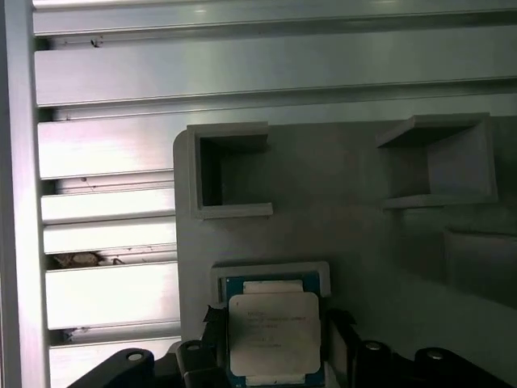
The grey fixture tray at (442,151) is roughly 5 centimetres across.
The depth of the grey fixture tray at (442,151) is 16 centimetres.
